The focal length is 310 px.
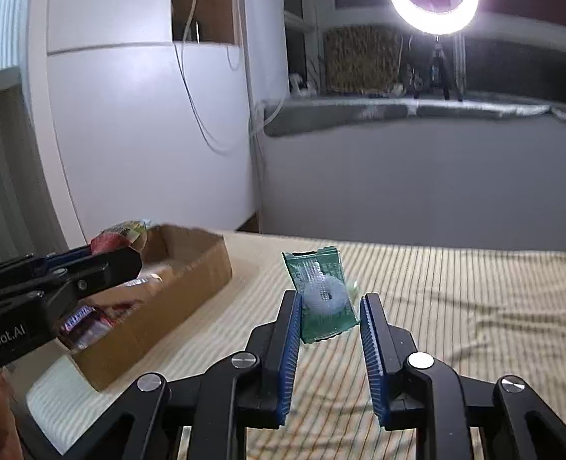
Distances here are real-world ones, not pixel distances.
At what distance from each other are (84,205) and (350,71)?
4.123 ft

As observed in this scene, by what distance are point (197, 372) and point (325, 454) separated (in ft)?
0.48

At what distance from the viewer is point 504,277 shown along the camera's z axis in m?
0.32

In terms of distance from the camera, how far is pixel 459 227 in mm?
761

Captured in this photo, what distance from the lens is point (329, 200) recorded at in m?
0.89

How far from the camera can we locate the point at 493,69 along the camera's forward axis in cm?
104.1

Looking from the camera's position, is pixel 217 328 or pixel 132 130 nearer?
pixel 217 328

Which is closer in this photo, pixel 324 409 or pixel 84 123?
pixel 324 409

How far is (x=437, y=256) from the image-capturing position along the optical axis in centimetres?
39.3

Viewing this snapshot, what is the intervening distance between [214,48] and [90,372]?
726mm

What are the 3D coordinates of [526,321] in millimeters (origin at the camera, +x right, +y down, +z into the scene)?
(259, 104, 250)

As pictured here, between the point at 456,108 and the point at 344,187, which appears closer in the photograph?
the point at 456,108

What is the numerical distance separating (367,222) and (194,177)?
49.3cm

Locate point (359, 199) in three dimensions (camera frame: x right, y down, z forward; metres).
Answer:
(0.213, -0.086, 0.849)

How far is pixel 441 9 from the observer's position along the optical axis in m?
0.59

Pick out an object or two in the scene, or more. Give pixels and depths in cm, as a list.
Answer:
- bed (502,307): 27.6 cm
- grey windowsill (401,111): 69.7 cm
- green candy wrapper (321,297): 11.8 cm

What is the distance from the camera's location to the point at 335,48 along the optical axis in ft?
4.14

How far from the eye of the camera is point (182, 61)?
581mm
